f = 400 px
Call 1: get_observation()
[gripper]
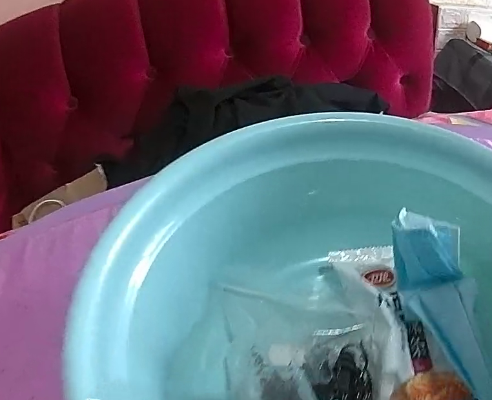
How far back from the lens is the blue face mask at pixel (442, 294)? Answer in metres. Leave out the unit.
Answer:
0.190
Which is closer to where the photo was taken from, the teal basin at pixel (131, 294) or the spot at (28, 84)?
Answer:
teal basin at pixel (131, 294)
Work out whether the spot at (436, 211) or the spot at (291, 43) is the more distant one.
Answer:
spot at (291, 43)
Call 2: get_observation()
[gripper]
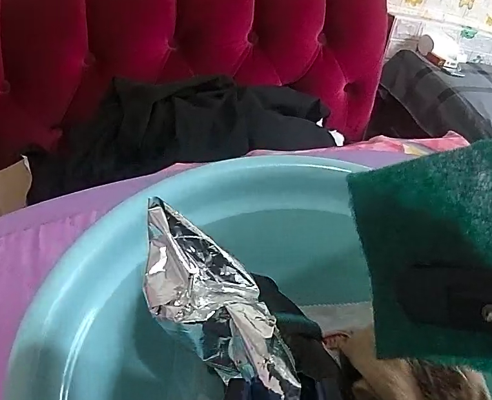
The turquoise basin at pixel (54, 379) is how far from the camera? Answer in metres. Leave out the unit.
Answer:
0.136
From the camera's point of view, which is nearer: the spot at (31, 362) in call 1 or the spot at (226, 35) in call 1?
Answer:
spot at (31, 362) in call 1
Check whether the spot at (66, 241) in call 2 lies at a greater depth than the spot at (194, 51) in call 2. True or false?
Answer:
False
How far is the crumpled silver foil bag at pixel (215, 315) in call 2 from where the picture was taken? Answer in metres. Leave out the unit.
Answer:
0.116
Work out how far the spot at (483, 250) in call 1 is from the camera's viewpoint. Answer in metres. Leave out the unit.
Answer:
0.221
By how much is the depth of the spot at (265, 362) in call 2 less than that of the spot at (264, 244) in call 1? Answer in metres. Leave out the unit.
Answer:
0.149
